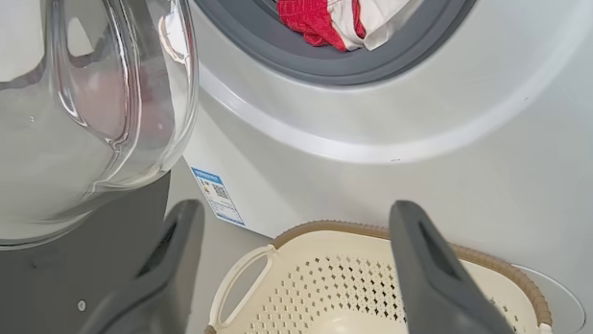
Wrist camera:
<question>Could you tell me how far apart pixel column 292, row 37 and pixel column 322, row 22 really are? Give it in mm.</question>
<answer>38 mm</answer>
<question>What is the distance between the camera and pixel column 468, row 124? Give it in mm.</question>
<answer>388 mm</answer>
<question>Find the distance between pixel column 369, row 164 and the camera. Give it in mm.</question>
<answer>475 mm</answer>
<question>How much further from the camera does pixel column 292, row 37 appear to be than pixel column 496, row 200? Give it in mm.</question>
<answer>77 mm</answer>
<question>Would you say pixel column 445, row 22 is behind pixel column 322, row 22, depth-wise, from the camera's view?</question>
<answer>No</answer>
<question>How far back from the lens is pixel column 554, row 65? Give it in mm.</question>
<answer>308 mm</answer>
